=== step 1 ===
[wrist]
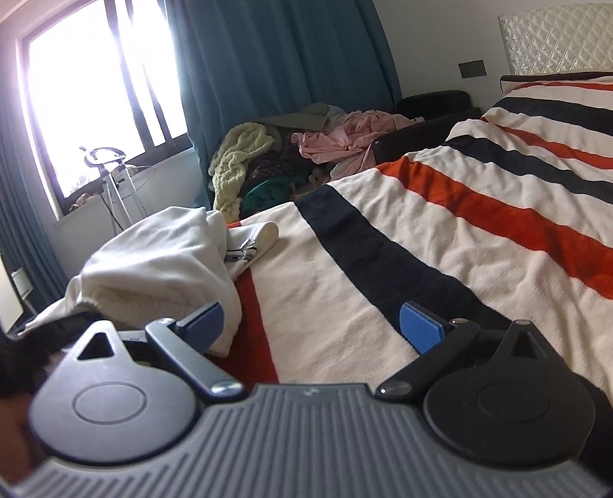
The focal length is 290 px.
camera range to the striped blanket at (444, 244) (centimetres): 35.0
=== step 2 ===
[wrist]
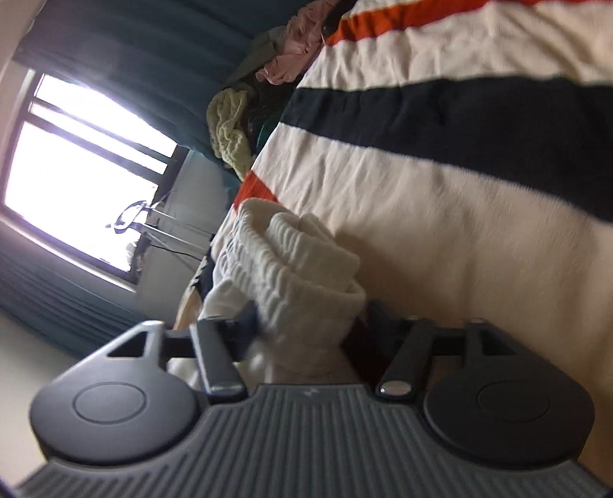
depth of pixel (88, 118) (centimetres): 138.8
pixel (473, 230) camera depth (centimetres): 14.1
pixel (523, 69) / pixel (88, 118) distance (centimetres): 217.9
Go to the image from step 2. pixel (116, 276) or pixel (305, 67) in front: pixel (305, 67)
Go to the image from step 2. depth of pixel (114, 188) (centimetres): 164.6
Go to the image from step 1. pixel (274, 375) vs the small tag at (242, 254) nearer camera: pixel (274, 375)
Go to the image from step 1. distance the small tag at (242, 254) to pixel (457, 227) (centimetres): 33.7
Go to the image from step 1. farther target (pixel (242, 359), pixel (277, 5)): pixel (277, 5)
